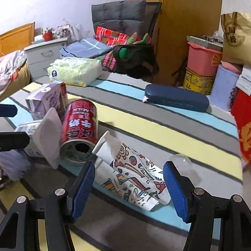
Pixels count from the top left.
What's the depth to the patterned paper cup at pixel column 131, row 174? Report lengths in m. Number only.
0.125
Quick one: depth of pixel column 217, row 44? Report lengths in m. Number only.
0.659
How far is pixel column 185, row 191 from where the picture was taken? Report lengths in m. Number only.
0.072
Which one's nearer, pixel column 23, row 209 or pixel column 84, row 186?
pixel column 23, row 209
How far does the camera sit from pixel column 71, row 204? Report lengths in m. Number only.
0.064
How far does pixel column 139, row 11 lie from the point of view of this shot? Report lengths in m. Number only.
0.555
At what distance from the camera does pixel column 106, row 115 appear? Report lengths in m. Number only.
0.250
